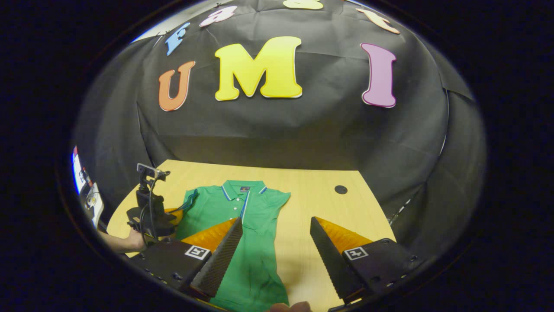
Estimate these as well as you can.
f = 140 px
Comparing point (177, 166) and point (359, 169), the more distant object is point (177, 166).
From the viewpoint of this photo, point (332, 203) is 44.3 cm away.
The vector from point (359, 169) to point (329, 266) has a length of 60.0 cm.
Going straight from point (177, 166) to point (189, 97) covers 42.5 cm.
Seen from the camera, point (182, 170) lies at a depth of 62.6 cm.
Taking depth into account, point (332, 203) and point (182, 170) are 70.9 cm apart.
